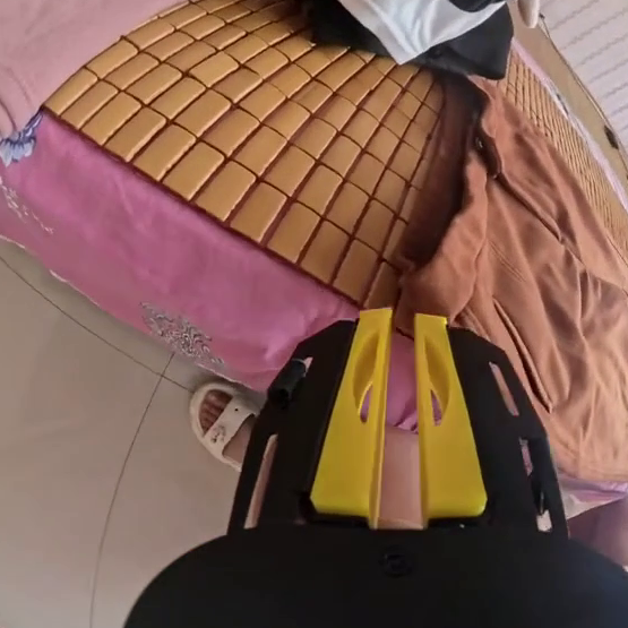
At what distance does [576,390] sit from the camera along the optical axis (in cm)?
28.1

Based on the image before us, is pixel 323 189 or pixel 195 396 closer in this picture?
pixel 323 189

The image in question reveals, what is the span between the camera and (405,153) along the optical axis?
27.9cm

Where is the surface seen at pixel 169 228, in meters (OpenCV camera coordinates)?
(-0.099, -0.055, 0.203)

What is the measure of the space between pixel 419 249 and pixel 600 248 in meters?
0.558

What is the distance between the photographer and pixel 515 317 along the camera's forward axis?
263 mm

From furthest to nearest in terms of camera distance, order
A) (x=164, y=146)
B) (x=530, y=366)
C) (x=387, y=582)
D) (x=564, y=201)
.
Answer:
(x=564, y=201)
(x=530, y=366)
(x=164, y=146)
(x=387, y=582)

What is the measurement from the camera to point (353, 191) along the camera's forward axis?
246 mm

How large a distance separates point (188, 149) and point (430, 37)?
0.251 metres

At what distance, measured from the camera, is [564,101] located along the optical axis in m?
0.708

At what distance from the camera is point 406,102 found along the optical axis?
303 mm

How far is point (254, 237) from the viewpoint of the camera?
0.209 meters

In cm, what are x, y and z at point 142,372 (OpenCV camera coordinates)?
(-38.3, 12.3, 66.1)

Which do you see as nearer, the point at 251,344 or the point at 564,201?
the point at 251,344

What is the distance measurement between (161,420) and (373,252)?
2.062 feet

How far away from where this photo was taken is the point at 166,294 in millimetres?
244

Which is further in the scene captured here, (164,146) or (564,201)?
(564,201)

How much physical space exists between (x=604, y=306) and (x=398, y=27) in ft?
1.602

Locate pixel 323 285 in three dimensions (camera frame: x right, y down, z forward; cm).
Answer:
(0.6, -2.0, 22.4)

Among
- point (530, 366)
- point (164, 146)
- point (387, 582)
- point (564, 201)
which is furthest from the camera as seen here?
point (564, 201)

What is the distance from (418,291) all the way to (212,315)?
15.0cm

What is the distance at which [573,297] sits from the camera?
0.320 meters

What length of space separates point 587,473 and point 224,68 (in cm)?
63.0
